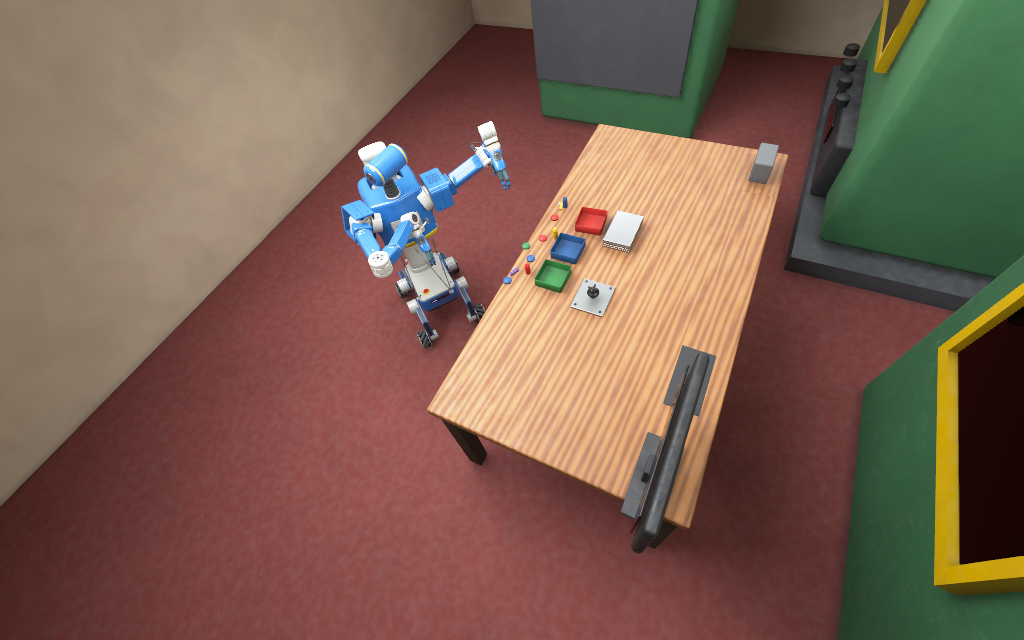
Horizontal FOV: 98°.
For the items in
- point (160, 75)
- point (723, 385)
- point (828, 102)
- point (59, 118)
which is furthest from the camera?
point (828, 102)

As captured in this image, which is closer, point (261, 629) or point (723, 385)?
point (723, 385)

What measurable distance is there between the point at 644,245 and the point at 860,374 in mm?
1502

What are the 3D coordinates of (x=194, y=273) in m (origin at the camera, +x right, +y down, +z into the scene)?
(-2.409, -0.353, 3.418)

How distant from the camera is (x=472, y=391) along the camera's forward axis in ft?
6.358

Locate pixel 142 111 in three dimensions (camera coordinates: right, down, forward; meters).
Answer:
(-2.313, -1.305, 2.819)

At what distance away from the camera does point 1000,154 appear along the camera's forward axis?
2.124m

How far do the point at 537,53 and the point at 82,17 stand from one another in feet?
9.590

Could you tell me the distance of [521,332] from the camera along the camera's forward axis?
2.071 meters

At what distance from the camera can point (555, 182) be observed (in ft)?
12.368

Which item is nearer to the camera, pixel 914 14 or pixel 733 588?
pixel 733 588

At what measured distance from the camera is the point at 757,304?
9.454 ft

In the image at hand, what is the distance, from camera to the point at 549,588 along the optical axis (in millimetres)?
2171

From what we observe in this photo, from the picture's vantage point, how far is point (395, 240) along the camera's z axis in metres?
2.178

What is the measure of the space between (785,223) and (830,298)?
2.203ft

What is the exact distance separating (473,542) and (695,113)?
352.2 centimetres

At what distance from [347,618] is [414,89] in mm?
4796

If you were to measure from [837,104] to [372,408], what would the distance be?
11.910 ft

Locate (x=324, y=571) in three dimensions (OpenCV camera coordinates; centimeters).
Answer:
(-97.5, 130.8, 234.2)

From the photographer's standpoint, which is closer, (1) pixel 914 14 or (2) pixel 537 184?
(1) pixel 914 14

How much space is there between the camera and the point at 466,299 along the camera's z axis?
291.2 cm

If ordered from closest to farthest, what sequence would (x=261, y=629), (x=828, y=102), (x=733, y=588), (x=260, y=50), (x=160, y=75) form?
(x=733, y=588) < (x=261, y=629) < (x=160, y=75) < (x=260, y=50) < (x=828, y=102)

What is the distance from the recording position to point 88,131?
261.8 cm
